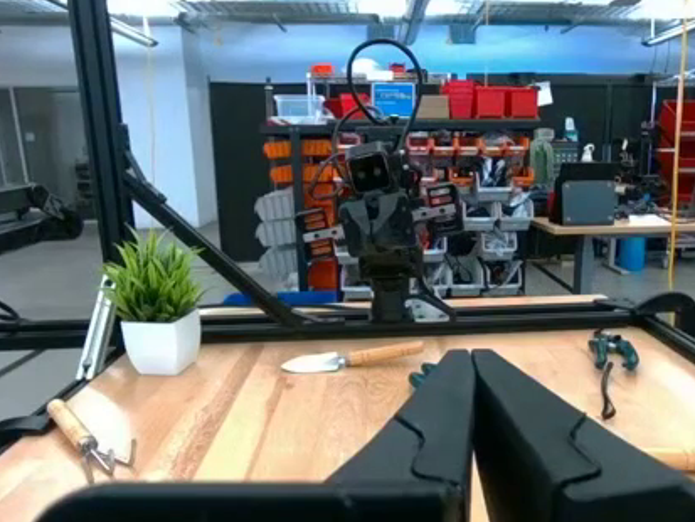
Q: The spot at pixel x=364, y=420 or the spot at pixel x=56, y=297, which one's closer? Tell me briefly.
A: The spot at pixel x=364, y=420 is the nearer one.
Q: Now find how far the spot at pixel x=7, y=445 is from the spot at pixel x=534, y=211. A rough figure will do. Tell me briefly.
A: My estimate is 2.2 metres.
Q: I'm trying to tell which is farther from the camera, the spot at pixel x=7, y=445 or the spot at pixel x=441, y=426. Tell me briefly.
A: The spot at pixel x=7, y=445.
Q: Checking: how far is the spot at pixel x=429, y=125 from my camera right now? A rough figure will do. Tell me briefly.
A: I'd estimate 2.2 metres.
